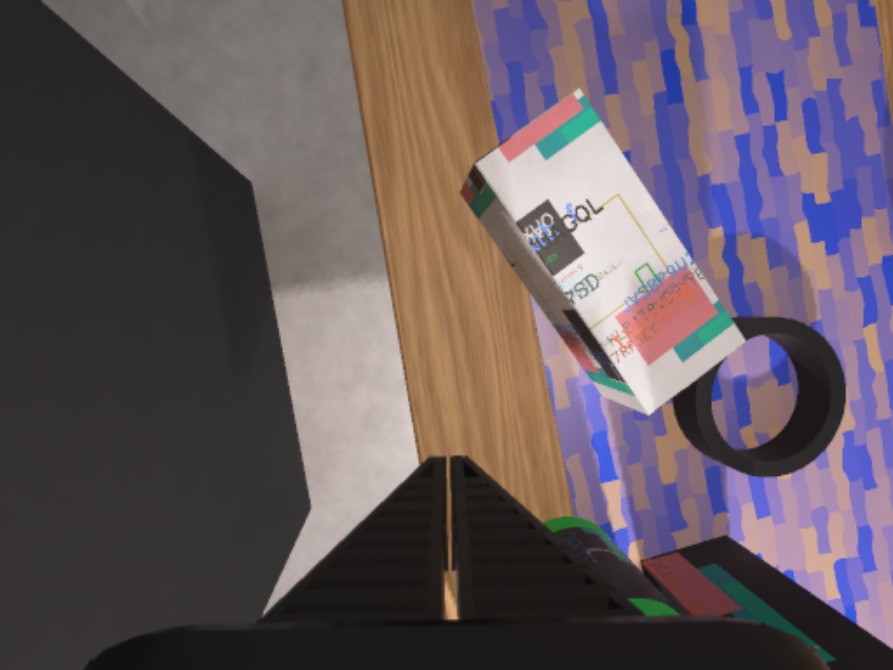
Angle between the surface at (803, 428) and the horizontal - 90 deg
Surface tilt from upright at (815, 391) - 0 deg
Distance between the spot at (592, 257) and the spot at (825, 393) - 18cm
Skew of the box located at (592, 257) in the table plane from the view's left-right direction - 54 deg
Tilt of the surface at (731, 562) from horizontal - 90 deg
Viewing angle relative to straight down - 6 deg
